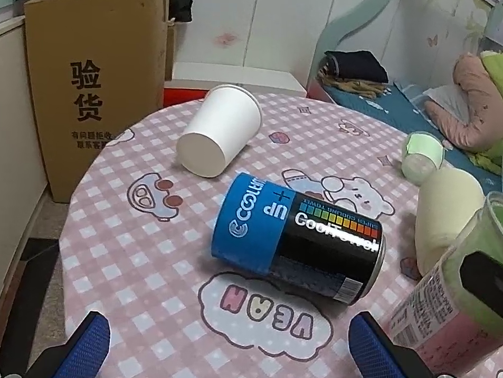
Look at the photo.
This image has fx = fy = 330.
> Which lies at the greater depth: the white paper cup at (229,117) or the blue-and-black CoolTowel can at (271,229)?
white paper cup
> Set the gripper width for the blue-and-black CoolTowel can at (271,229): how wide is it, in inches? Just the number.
2
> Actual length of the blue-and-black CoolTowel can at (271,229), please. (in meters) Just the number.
0.11
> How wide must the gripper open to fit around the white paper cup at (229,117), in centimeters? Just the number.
6
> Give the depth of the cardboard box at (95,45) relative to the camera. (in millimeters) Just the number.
812
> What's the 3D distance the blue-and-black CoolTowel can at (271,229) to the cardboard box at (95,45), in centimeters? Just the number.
93
